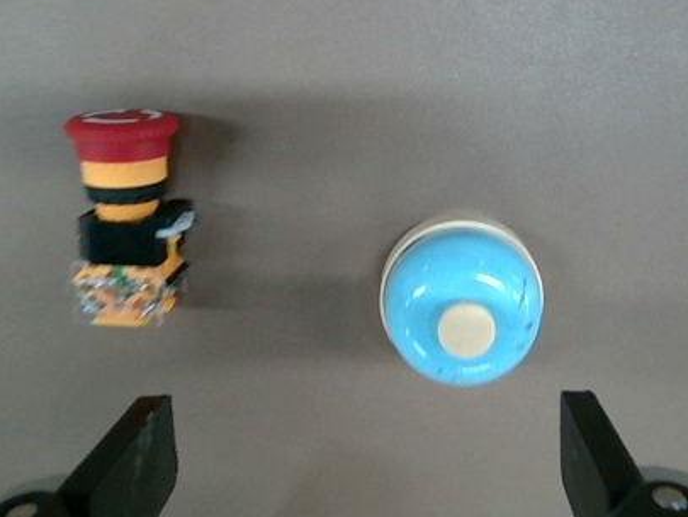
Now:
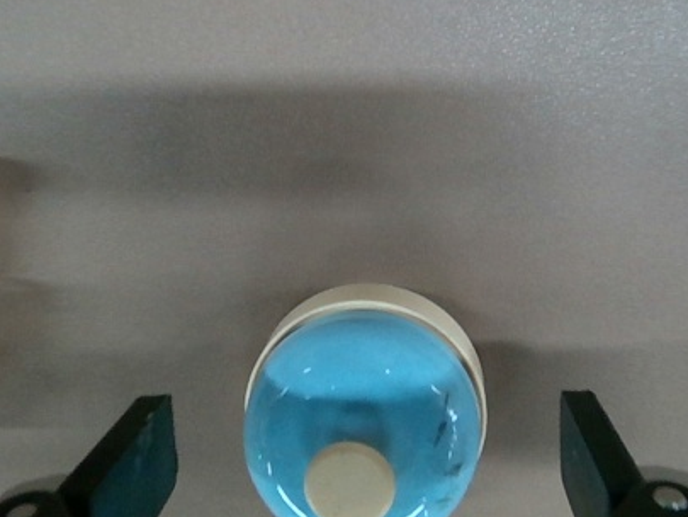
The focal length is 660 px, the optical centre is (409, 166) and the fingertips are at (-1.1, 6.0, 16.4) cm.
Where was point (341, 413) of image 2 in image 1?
[459, 286]
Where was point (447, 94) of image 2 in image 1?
[523, 86]
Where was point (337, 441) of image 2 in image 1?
[457, 303]
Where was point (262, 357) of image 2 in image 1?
[392, 261]
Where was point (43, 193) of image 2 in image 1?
[241, 144]
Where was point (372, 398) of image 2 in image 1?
[476, 281]
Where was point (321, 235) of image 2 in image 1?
[433, 179]
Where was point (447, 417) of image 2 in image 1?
[525, 293]
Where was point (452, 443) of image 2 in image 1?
[527, 309]
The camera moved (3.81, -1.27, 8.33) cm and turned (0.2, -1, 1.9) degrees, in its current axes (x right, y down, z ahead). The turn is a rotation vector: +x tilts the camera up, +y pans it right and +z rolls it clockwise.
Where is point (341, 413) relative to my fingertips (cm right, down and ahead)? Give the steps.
Same point in image 1: (459, 286)
Lens distortion: small
Corrected for the turn = (459, 286) rotated by (-0.2, 1, -1.9) degrees = (475, 287)
Shift in x = 475 - 341 = 134 px
Pixels from centre = 475 - 409 = 66 px
Depth = (focal length * move right - pixels from centre * move ahead) / shift = (660 * 3.81 - 66 * 8.33) / 134 = (2514.6 - 549.78) / 134 = 1964.82 / 134 = 14.7 cm
Right of the camera = (x - centre x) * depth / focal length = (341 - 409) * 14.7 / 660 = -1.5 cm
Down from the camera = (y - centre y) * depth / focal length = (413 - 166) * 14.7 / 660 = 5.5 cm
Offset = (right, down, depth) - fingertips = (-1.5, 5.5, 14.7) - (-1.1, 6.0, 16.4) = (-0.4, -0.5, -1.7) cm
Would the fingertips close on that exact spot? yes
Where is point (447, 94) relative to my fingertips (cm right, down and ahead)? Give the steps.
Same point in image 1: (523, 86)
Lens distortion: small
Corrected for the turn = (523, 86) rotated by (-0.2, 1, -1.9) degrees = (532, 84)
Shift in x = 532 - 447 = 85 px
Pixels from centre = 532 - 409 = 123 px
Depth = (focal length * move right - pixels from centre * move ahead) / shift = (660 * 3.81 - 123 * 8.33) / 85 = (2514.6 - 1024.59) / 85 = 1490.01 / 85 = 17.5 cm
Right of the camera = (x - centre x) * depth / focal length = (447 - 409) * 17.5 / 660 = 1.0 cm
Down from the camera = (y - centre y) * depth / focal length = (94 - 166) * 17.5 / 660 = -1.9 cm
Offset = (right, down, depth) - fingertips = (1.0, -1.9, 17.5) - (-1.1, 6.0, 16.4) = (2.1, -7.9, 1.1) cm
Would the fingertips close on that exact spot? no
